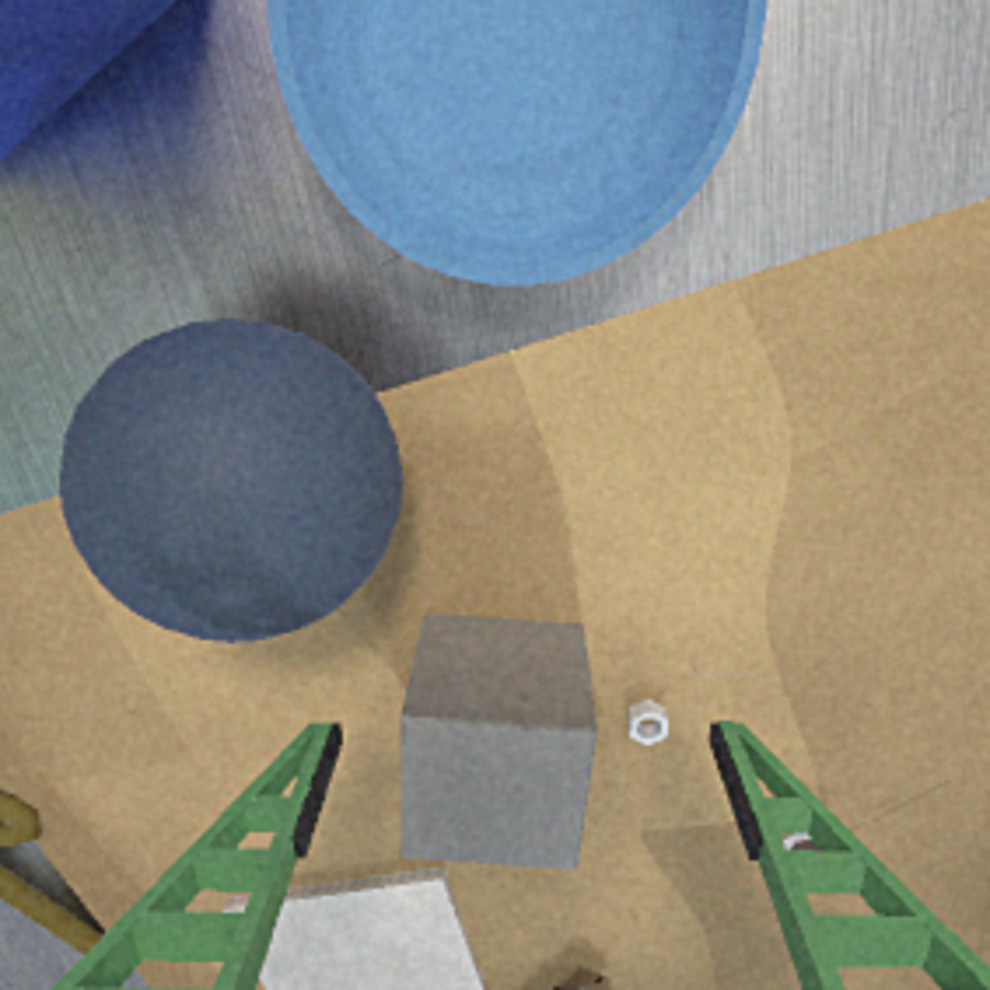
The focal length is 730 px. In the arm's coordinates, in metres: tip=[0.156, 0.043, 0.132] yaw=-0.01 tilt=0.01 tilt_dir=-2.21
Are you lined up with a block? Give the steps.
Block: pixel (498, 743)
Where the gripper would land: (524, 578)
Gap right in the image ≈ -0.006 m
Gap up in the image ≈ -0.016 m
Image right, in the arm's axes = (cos(yaw), sin(yaw)) = (cos(-0.01), sin(-0.01)) = (1.000, -0.010)
Image up, in the arm's axes = (-sin(yaw), cos(yaw)) = (0.010, 1.000)
Move = gap right × image right + gap up × image up = -0.006 × (1.000, -0.010) + (-0.016) × (0.010, 1.000) = (-0.006, -0.016) m
New position = tip + move = (0.156, 0.043) + (-0.006, -0.016) = (0.150, 0.027) m
Length of the move = √((-0.006)² + (-0.016)²) = 0.017 m
Lined up (within 0.02 m)? 0.017 < 0.02, so yes
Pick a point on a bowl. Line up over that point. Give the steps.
Bowl: pixel (515, 36)
Where the gripper would land: (524, 578)
Gap right in the image ≈ -0.002 m
Gap up in the image ≈ 0.113 m
Image right, in the arm's axes = (cos(yaw), sin(yaw)) = (cos(-0.01), sin(-0.01)) = (1.000, -0.010)
Image up, in the arm's axes = (-sin(yaw), cos(yaw)) = (0.010, 1.000)
Move = gap right × image right + gap up × image up = -0.002 × (1.000, -0.010) + 0.113 × (0.010, 1.000) = (-0.001, 0.113) m
New position = tip + move = (0.156, 0.043) + (-0.001, 0.113) = (0.155, 0.156) m
Length of the move = √((-0.001)² + 0.113²) = 0.113 m
Lined up before moving (within 0.02 m)? 0.113 ≥ 0.02, so no
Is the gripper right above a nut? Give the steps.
Nut: pixel (648, 729)
Where the gripper would land: (524, 578)
Gap right in the image ≈ 0.032 m
Gap up in the image ≈ -0.045 m
Image right, in the arm's axes = (cos(yaw), sin(yaw)) = (cos(-0.01), sin(-0.01)) = (1.000, -0.010)
Image up, in the arm's axes = (-sin(yaw), cos(yaw)) = (0.010, 1.000)
Move = gap right × image right + gap up × image up = 0.032 × (1.000, -0.010) + (-0.045) × (0.010, 1.000) = (0.032, -0.045) m
New position = tip + move = (0.156, 0.043) + (0.032, -0.045) = (0.188, -0.002) m
Length of the move = √(0.032² + (-0.045)²) = 0.055 m
Lined up (within 0.02 m)? 0.055 ≥ 0.02, so no
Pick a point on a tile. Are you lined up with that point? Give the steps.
Tile: pixel (372, 960)
Where the gripper would land: (524, 578)
Gap right in the image ≈ -0.049 m
Gap up in the image ≈ -0.135 m
Image right, in the arm's axes = (cos(yaw), sin(yaw)) = (cos(-0.01), sin(-0.01)) = (1.000, -0.010)
Image up, in the arm's axes = (-sin(yaw), cos(yaw)) = (0.010, 1.000)
Move = gap right × image right + gap up × image up = -0.049 × (1.000, -0.010) + (-0.135) × (0.010, 1.000) = (-0.050, -0.135) m
New position = tip + move = (0.156, 0.043) + (-0.050, -0.135) = (0.106, -0.092) m
Length of the move = √((-0.050)² + (-0.135)²) = 0.144 m
Lined up (within 0.02 m)? 0.144 ≥ 0.02, so no
